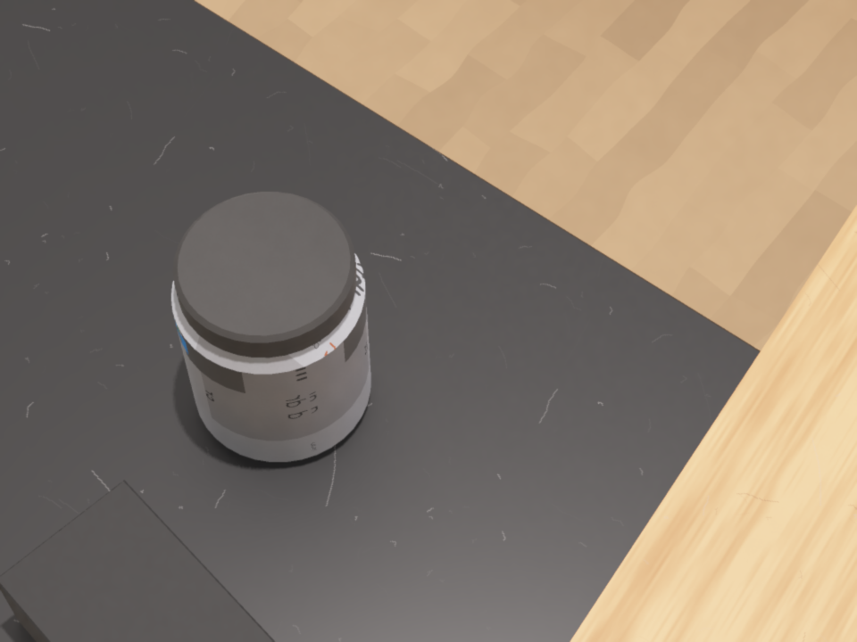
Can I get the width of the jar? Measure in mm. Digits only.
74
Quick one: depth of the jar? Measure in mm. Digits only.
612
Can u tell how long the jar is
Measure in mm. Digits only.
117
